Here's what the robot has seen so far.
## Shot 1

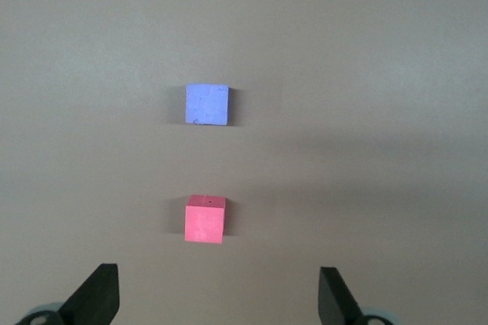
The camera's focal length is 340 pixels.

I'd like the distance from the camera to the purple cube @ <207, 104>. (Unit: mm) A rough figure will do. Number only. 507
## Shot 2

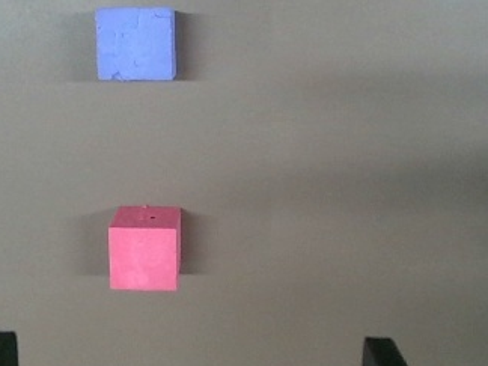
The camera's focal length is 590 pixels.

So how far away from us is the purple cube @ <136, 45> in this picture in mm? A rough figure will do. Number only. 479
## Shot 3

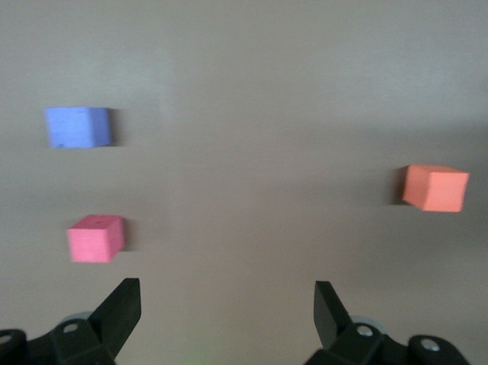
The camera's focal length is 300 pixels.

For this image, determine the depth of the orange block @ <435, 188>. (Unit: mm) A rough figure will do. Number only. 448
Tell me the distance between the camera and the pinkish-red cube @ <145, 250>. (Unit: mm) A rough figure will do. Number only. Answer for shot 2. 515
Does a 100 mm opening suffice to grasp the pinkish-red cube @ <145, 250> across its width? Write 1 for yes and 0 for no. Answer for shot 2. 1
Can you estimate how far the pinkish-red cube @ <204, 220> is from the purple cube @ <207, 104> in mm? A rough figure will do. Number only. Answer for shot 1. 179
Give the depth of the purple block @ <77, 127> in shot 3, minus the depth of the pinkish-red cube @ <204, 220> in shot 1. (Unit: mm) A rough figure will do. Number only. -112
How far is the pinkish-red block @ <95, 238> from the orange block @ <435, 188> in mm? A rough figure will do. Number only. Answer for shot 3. 536
